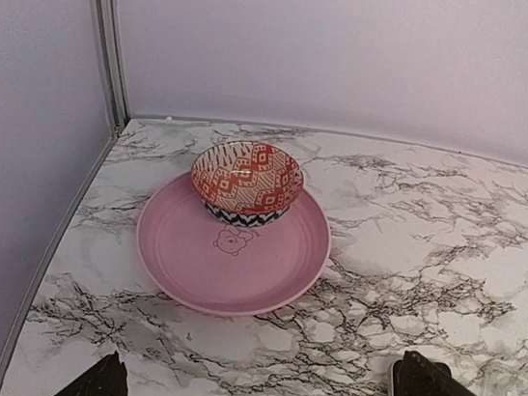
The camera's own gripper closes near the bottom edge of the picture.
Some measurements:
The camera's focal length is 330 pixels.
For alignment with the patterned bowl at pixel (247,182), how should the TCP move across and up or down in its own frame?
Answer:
It's 0.016m to the left and 0.047m down.
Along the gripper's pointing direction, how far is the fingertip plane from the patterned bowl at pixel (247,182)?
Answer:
About 0.305m along the axis.
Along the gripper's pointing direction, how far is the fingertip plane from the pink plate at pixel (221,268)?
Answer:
About 0.203m along the axis.
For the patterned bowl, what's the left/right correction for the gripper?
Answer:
From here, 0.016m to the left.
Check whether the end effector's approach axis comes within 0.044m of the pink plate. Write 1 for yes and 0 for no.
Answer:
0
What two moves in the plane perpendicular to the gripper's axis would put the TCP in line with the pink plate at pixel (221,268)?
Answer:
Shift 0.039m to the left and 0.102m down.
